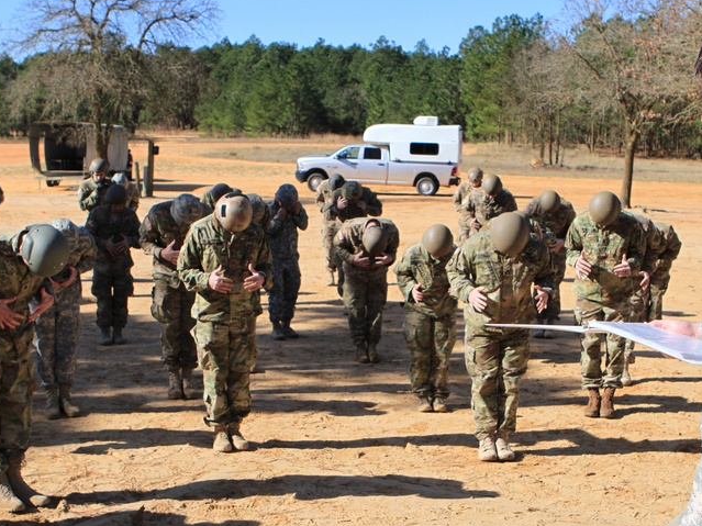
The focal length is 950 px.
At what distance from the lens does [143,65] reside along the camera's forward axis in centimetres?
2953

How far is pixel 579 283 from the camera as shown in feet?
27.4

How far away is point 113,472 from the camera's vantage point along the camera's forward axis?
6936 millimetres

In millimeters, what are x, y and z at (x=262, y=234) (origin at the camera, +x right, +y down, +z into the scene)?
(-680, -218, 7397)

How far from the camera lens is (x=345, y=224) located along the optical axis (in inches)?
415

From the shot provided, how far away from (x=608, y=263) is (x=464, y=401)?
1927mm

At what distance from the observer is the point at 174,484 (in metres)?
6.67

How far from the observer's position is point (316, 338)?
11.6 m

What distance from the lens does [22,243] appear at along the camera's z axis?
5895mm

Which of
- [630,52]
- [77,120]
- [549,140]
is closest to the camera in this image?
[630,52]

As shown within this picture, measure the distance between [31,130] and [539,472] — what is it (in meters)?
29.5

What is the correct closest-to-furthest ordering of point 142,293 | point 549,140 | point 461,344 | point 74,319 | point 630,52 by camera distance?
point 74,319
point 461,344
point 142,293
point 630,52
point 549,140

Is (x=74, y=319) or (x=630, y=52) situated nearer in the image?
(x=74, y=319)

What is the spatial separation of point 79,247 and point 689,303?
9161 mm

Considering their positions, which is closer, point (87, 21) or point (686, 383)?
point (686, 383)

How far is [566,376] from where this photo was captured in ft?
32.7

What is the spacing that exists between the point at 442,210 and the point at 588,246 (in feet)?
62.5

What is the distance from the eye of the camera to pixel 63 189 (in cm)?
3241

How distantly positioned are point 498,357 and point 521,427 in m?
1.40

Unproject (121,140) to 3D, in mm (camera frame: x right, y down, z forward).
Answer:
(-7423, -3978, 31634)

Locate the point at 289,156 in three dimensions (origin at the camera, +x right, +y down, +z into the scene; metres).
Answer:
(-3.39, -5.91, 53.59)

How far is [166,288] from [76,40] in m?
22.3

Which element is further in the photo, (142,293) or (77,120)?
(77,120)
